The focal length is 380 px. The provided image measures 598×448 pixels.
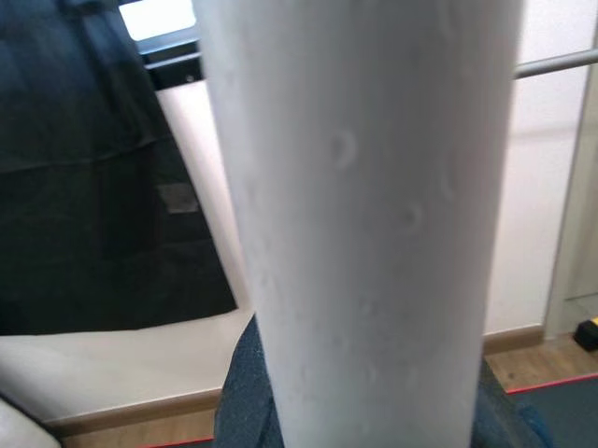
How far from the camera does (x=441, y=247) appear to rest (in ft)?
0.151

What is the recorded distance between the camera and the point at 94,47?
56.5 centimetres

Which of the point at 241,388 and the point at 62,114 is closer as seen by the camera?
the point at 241,388

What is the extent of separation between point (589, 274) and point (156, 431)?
1.147 m

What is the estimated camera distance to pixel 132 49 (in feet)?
1.862

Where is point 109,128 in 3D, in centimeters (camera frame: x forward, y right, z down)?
(62.3, -31.3, -14.9)

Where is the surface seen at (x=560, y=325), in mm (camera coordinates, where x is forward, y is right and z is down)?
(947, 657, 269)

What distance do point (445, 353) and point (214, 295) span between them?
76.4cm

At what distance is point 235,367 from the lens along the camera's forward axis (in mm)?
69

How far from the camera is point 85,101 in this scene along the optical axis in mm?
601

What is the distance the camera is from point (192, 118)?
64.4cm

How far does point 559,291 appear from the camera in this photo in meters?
0.895

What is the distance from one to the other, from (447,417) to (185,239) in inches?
27.94

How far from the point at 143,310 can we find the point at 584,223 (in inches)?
38.19

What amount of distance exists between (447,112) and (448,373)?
0.117 ft

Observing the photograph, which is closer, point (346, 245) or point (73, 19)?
point (346, 245)

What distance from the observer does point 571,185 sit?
76.7 centimetres

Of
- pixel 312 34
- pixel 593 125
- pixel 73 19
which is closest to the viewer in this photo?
pixel 312 34

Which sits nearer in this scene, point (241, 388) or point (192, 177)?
point (241, 388)

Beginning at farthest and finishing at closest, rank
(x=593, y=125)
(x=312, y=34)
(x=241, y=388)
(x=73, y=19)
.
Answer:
(x=593, y=125) > (x=73, y=19) > (x=241, y=388) > (x=312, y=34)

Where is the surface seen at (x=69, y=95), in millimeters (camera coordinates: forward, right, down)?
(596, -363, -194)

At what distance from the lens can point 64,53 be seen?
0.568 m

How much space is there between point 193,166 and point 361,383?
664mm
